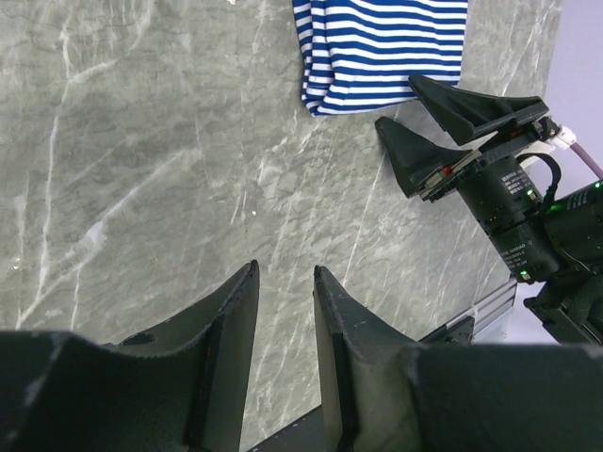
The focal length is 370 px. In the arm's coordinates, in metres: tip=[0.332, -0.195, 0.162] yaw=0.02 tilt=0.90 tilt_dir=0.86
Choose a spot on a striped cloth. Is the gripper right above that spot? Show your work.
Striped cloth: pixel (363, 46)
Where the gripper would land: (157, 210)
Offset right in the picture: about 0.166 m
Offset up in the picture: about 0.124 m
Picture right, in the arm's axes = (cos(yaw), sin(yaw)) = (cos(0.02), sin(0.02)) = (1.000, 0.020)
Picture up, in the arm's axes = (-sin(yaw), cos(yaw)) = (-0.020, 1.000)
Move = offset right * picture right + offset up * picture up = 0.166 * (1.000, 0.020) + 0.124 * (-0.020, 1.000) = (0.164, 0.127) m
Target = tip + move = (0.332, -0.195) + (0.164, 0.127) = (0.496, -0.068) m
Length of the move = sqrt(0.164^2 + 0.127^2) = 0.207 m
Lined up (within 0.02 m)? 0.207 >= 0.02, so no
